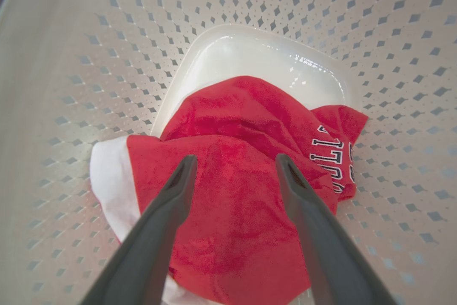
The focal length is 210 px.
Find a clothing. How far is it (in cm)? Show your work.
Location: (239, 122)
Edges: (186, 289), (253, 78)
Size in pixels = √((253 − 186)² + (289 − 78)²) = 221 px
Real size ≈ 18.0 cm
Distance = focal length × real size / size in pixels = 210 × 18.0 / 221 = 17.1 cm
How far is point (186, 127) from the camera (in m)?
0.189
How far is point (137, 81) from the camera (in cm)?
18.1
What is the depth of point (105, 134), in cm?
17.1
